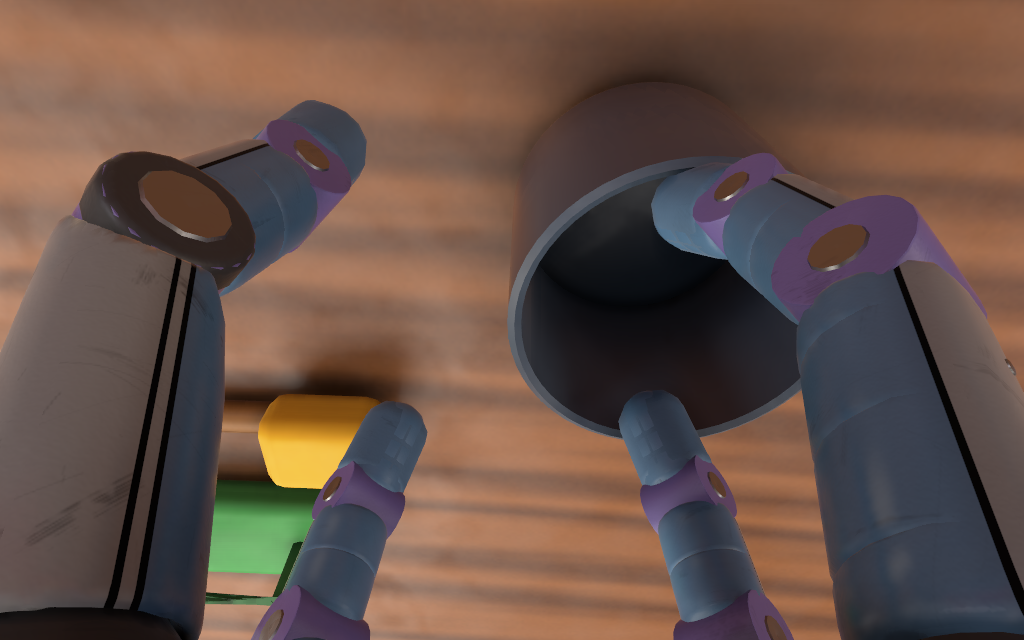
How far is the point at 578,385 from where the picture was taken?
210mm

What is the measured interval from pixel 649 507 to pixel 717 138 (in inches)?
4.08

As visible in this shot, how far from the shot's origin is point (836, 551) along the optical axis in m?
0.063

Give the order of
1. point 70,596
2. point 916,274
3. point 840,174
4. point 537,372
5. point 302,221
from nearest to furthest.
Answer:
point 70,596, point 916,274, point 302,221, point 537,372, point 840,174

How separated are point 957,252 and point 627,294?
0.134m

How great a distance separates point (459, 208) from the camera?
245mm

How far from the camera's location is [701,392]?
0.700 feet

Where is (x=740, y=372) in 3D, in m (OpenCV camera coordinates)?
(0.079, 0.018, 0.210)

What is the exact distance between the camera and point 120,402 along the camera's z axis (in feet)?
0.200

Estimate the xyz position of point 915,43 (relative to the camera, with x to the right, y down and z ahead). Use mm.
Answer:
(137, -94, 206)

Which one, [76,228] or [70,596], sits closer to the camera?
[70,596]

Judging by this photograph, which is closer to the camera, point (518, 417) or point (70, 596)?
point (70, 596)

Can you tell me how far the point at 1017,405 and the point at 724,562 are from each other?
0.104 m

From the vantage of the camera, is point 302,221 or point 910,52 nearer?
point 302,221

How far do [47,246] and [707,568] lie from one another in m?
0.150

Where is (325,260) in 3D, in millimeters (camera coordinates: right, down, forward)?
(-80, -25, 260)

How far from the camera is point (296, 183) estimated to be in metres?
0.112

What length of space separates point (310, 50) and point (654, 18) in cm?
11.9

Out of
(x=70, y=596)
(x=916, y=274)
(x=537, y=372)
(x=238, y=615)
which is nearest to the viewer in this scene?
(x=70, y=596)

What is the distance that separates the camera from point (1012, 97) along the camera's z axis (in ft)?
0.705

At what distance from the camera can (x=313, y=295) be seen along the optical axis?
270mm

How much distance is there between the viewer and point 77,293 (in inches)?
2.70

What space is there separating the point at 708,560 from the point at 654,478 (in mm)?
29
